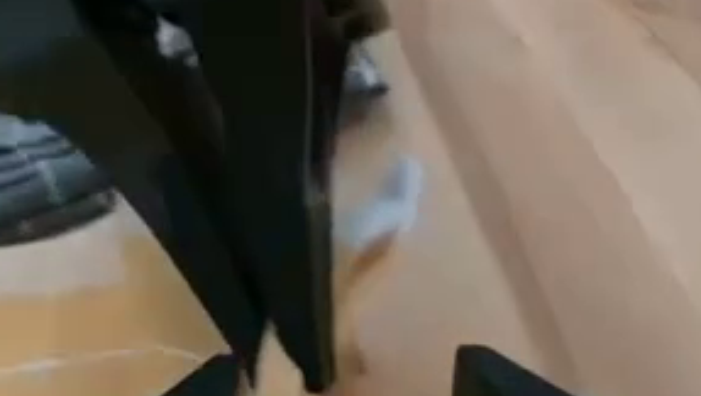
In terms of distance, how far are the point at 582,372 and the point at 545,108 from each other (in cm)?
11.0

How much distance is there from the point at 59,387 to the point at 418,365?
112mm

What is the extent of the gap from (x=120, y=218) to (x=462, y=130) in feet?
0.42

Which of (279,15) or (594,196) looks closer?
(279,15)

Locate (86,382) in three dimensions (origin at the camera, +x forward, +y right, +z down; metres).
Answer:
(0.237, -0.082, 0.057)

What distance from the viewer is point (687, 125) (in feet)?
0.87

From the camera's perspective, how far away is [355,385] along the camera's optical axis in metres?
0.22

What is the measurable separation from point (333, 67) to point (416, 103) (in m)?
0.16

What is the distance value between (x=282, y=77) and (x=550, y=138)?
0.16 metres

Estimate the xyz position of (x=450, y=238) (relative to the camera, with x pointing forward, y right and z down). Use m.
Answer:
(0.252, 0.031, 0.013)

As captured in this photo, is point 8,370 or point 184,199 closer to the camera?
point 184,199

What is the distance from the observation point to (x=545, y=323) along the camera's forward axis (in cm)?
22.1

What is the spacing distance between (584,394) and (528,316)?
0.094 feet

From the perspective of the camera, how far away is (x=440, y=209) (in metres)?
0.26

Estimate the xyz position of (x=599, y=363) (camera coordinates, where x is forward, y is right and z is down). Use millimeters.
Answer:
(209, 64, 43)

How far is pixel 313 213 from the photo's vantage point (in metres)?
0.14

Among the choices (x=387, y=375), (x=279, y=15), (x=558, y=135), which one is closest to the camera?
(x=279, y=15)

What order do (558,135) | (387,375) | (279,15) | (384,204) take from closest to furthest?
1. (279,15)
2. (384,204)
3. (387,375)
4. (558,135)

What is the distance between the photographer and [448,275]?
24.1 centimetres

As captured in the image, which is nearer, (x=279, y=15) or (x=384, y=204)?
(x=279, y=15)

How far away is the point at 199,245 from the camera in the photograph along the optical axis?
0.486ft

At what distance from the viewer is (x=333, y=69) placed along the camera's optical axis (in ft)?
0.49

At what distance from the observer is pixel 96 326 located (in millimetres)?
253
